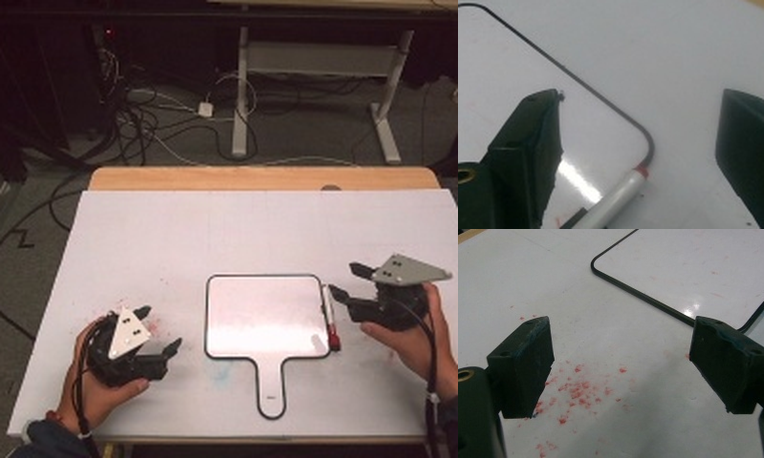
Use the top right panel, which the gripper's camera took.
Camera distance of the marker at 590,228 in cm?
16.5 cm.
Taking the spot at 653,176 as the closer one, how much farther is the spot at 655,7 in cm?
12.4 cm.
Please verify whether the lens is less than 40 cm from the spot at 646,168.
Yes.
Which is farther from the spot the photo was taken from, the spot at 590,201 or the spot at 660,130?
The spot at 660,130.
What's the distance to the spot at 653,105 from the camera position in cm?
23.5 cm.
the camera and the spot at 685,209 less than 30 cm apart?
Yes.
